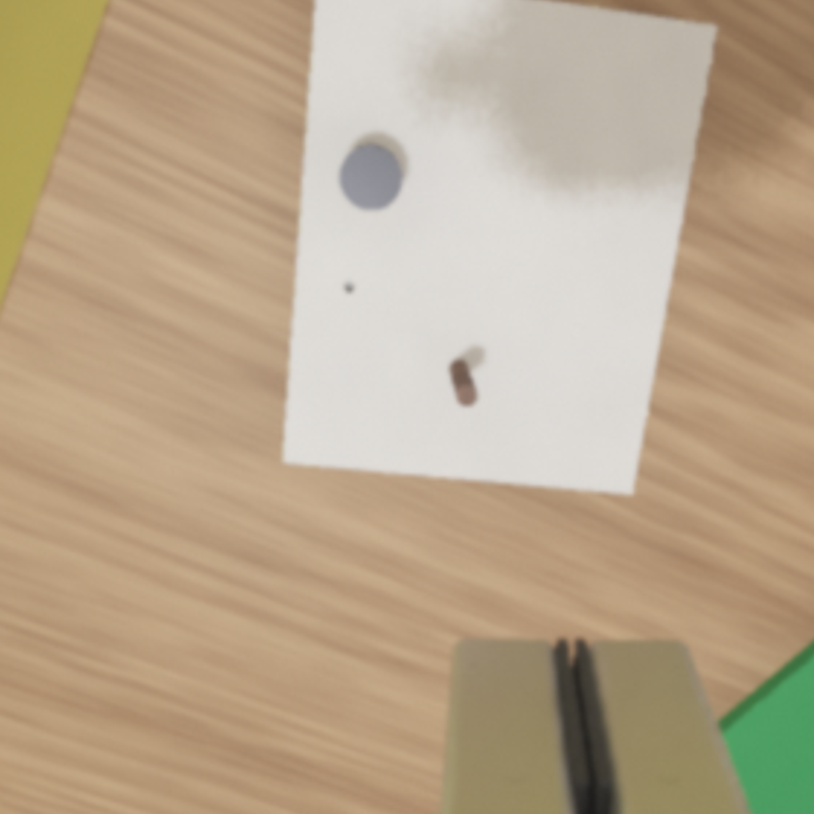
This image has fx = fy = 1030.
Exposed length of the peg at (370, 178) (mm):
19 millimetres
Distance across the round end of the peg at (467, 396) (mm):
8 millimetres
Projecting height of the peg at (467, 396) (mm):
41 millimetres
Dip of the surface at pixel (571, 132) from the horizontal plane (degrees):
0°
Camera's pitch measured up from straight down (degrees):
15°
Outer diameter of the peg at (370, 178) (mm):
21 millimetres
